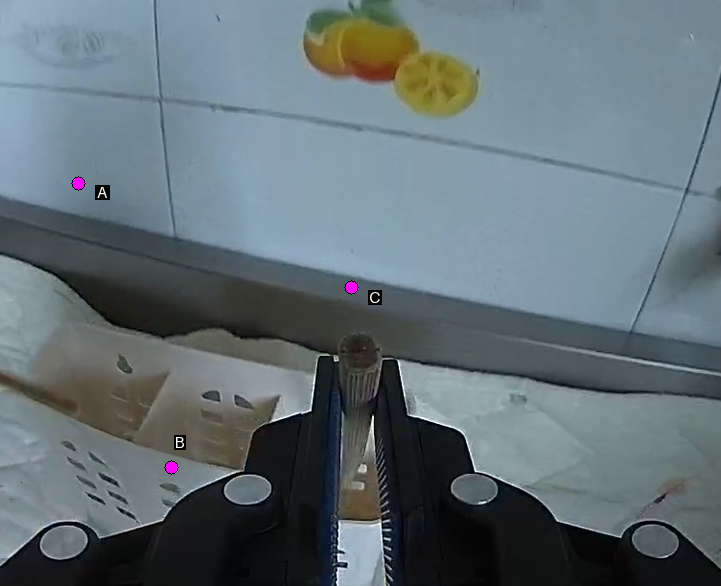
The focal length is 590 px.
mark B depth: 10 inches
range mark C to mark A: 9 inches
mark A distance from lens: 16 inches
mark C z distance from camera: 16 inches
